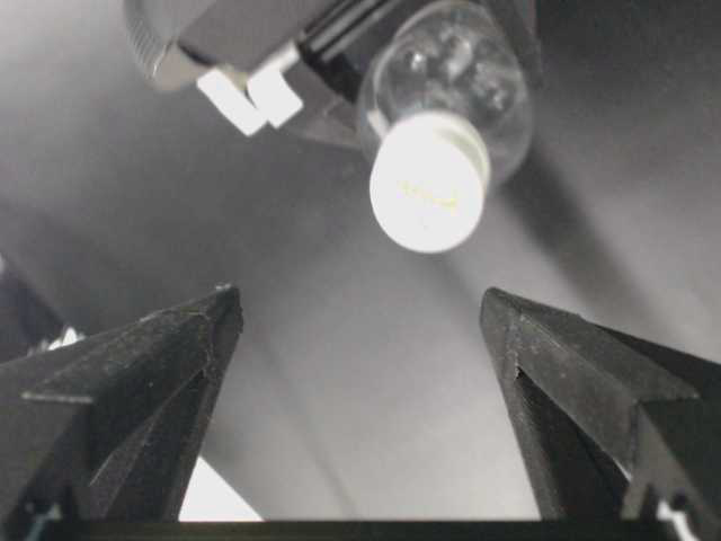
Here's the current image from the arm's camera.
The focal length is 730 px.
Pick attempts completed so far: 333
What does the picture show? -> A clear bottle with a white cap lies next to a dark object on a grey surface, with two dark gripper fingers in the foreground.
What's the depth of the cap at (x=430, y=179) in this frame? Measure in cm. Round it. -> 20 cm.
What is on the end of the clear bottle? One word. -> Cap
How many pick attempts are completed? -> 333 pick attempts
Depth of the surface at (x=524, y=246) from the viewer? Measure in cm. Round it. -> 42 cm.
